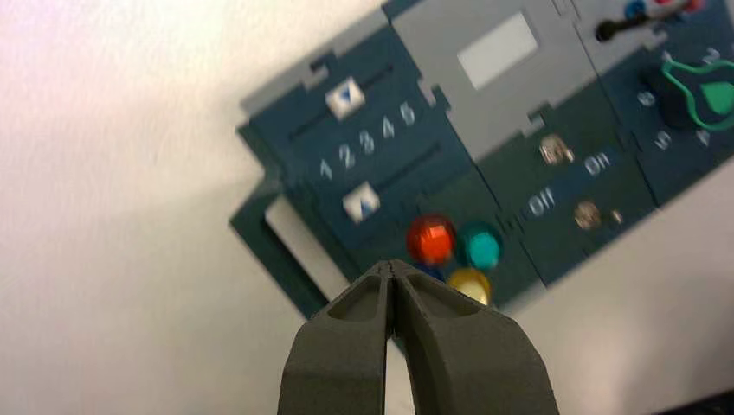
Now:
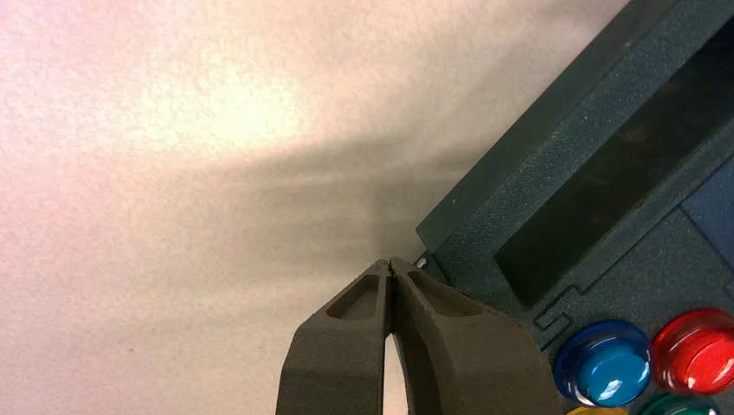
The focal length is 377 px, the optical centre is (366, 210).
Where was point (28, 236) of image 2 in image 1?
[121, 56]
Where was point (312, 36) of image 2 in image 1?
out of view
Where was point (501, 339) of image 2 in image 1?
on the gripper
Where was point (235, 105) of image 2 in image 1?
out of view
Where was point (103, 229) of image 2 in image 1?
[165, 48]
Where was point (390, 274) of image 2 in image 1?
on the gripper
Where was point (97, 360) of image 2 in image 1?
[162, 147]
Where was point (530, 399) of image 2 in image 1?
on the gripper
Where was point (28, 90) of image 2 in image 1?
out of view
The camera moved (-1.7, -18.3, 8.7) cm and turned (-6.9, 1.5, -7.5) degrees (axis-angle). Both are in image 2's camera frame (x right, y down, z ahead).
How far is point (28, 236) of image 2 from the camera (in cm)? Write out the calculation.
Match in image 1: (121, 56)
Lens distortion: small
Without the rotation = (121, 56) rotated by (6.9, -1.5, 7.5) degrees = (117, -38)
Parallax in y = -38 - 236 = -274 px
Pixels from centre = -38 - 210 = -248 px
Depth = (focal length × move down - pixels from centre × move ahead) / parallax = (377 × (-18.3) - (-248) × 8.7) / (-274) = (-6899.1 - (-2157.6)) / (-274) = -4741.5 / (-274) = 17.3 cm
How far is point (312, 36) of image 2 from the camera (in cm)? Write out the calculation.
Match in image 1: out of view, so can't triangulate
Estimated depth ≈ 15.9 cm
